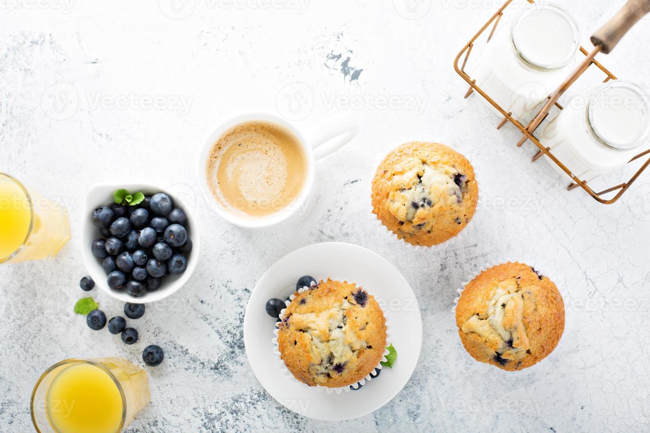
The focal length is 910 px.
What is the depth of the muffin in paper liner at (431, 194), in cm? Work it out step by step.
Endpoints: (370, 194), (478, 194)
Physical size ≈ 8.4 cm
Apparent size = 478 − 370 = 108 px
Depth = focal length × physical size / apparent size = 910 × 8.4 / 108 = 70.8 cm
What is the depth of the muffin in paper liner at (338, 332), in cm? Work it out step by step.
Endpoints: (276, 333), (386, 332)
Physical size ≈ 9.0 cm
Apparent size = √((386 − 276)² + (333 − 332)²) = 110 px
Depth = focal length × physical size / apparent size = 910 × 9.0 / 110 = 74.5 cm
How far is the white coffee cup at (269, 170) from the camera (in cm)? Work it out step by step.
Endpoints: (206, 140), (351, 140)
Physical size ≈ 11.4 cm
Apparent size = 351 − 206 = 145 px
Depth = focal length × physical size / apparent size = 910 × 11.4 / 145 = 71.5 cm
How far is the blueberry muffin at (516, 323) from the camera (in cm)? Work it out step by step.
Endpoints: (455, 316), (564, 316)
Physical size ≈ 8.4 cm
Apparent size = 564 − 455 = 109 px
Depth = focal length × physical size / apparent size = 910 × 8.4 / 109 = 70.1 cm
